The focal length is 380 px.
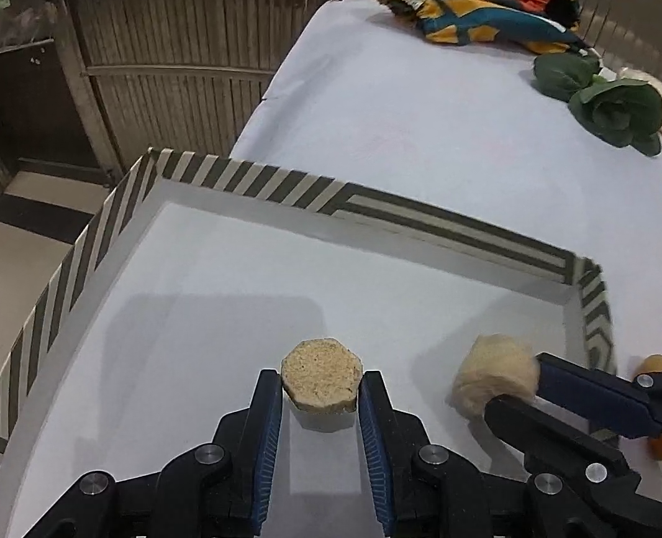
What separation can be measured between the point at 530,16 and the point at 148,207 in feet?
1.44

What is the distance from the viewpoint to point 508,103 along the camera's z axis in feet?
0.96

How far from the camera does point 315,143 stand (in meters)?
0.23

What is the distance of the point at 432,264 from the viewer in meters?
0.18

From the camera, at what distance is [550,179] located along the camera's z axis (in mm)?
236

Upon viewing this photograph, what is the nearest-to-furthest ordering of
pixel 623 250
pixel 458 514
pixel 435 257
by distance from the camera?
pixel 458 514 < pixel 435 257 < pixel 623 250

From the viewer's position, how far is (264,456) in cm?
8.3

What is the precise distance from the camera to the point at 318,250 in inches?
7.07

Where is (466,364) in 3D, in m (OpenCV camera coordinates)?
(0.048, 0.034, 0.127)

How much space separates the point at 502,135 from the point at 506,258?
0.14 metres

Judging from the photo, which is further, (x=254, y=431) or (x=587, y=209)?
(x=587, y=209)

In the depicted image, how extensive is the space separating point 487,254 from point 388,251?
48 mm

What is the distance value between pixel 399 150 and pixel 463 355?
13.7 cm

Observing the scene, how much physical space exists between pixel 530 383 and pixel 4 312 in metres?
1.41

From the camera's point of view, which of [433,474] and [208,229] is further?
[208,229]

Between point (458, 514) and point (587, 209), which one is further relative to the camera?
point (587, 209)

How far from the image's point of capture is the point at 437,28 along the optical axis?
33.4 centimetres

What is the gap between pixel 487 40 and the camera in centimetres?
36.3

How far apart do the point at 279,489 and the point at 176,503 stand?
7.0cm

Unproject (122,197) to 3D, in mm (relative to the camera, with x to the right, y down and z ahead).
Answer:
(-96, -35, 157)

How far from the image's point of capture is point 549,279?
0.551 ft

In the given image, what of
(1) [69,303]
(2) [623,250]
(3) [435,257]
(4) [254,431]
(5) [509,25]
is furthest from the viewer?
(5) [509,25]

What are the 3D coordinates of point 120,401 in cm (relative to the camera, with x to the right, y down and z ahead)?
(-8.5, 5.3, 13.1)
